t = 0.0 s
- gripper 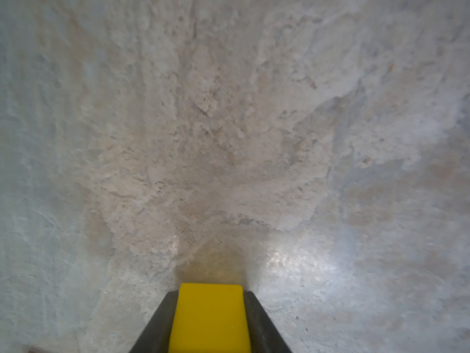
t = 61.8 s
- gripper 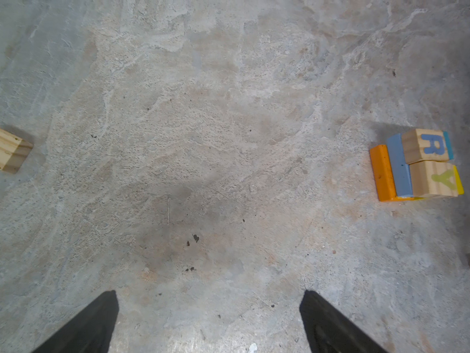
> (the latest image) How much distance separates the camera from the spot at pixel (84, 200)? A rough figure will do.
Maybe 0.16 meters.
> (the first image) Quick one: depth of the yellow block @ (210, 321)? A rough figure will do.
0.07 meters from the camera.
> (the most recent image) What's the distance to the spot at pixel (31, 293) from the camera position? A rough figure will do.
Its depth is about 0.14 meters.
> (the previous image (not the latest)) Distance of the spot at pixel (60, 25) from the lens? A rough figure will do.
Depth: 0.06 meters.
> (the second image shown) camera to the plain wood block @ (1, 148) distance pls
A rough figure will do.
About 0.14 meters.
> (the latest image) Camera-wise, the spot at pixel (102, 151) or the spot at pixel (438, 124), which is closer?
the spot at pixel (102, 151)
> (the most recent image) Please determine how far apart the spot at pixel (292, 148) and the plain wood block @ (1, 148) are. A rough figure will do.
Roughly 0.27 meters in a straight line.
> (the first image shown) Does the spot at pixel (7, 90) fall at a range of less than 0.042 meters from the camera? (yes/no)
no
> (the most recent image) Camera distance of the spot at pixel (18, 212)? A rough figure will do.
Around 0.15 meters.
